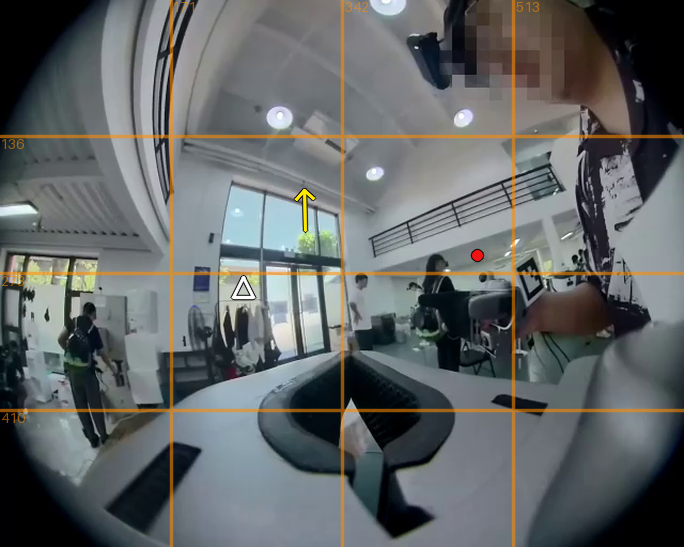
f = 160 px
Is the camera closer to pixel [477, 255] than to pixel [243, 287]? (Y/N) N
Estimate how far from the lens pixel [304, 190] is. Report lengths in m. 4.54 meters
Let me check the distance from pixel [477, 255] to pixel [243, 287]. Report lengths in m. 7.62 meters
